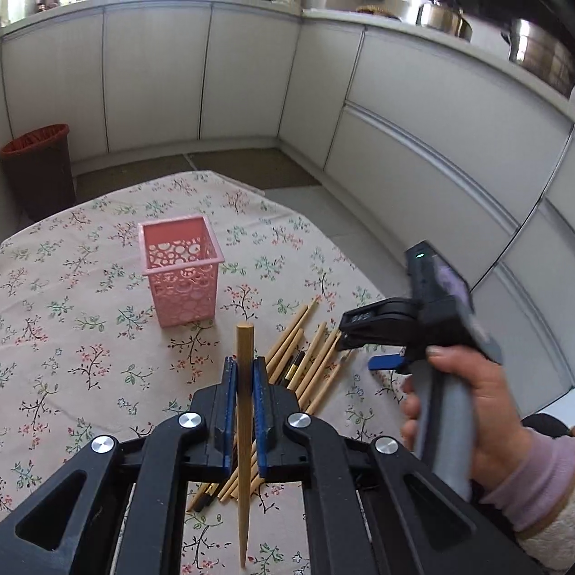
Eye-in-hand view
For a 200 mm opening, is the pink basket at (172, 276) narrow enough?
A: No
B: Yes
B
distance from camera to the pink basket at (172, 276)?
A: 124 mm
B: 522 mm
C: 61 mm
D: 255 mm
D
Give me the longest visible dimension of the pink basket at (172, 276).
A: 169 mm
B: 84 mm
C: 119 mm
C
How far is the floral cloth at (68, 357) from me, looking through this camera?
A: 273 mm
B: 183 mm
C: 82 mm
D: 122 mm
A
